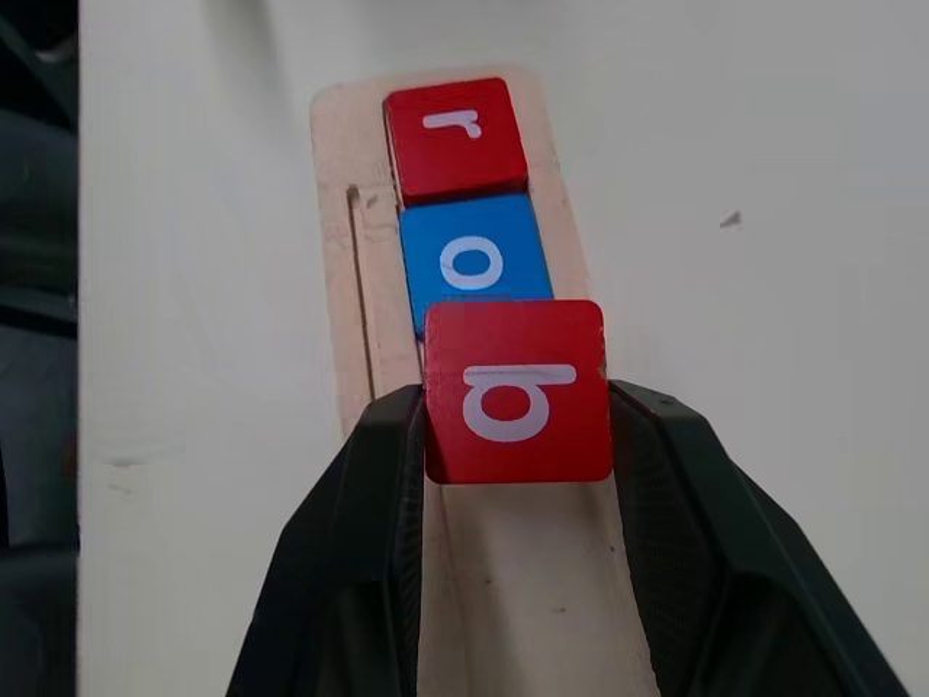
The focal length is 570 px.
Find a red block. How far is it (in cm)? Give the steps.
Location: (517, 392)
Edges: (427, 393), (607, 390)
Apparent span = sqrt((607 - 427)**2 + (393 - 390)**2) = 180 px
Physical span ~ 3.0 cm
Depth = focal length * physical span / apparent span = 570 * 3.0 / 180 = 9.5 cm
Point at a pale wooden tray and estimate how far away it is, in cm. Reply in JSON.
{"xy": [530, 616], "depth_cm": 10.8}
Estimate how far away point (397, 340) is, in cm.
12.7
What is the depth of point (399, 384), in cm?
12.4
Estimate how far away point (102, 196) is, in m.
0.15
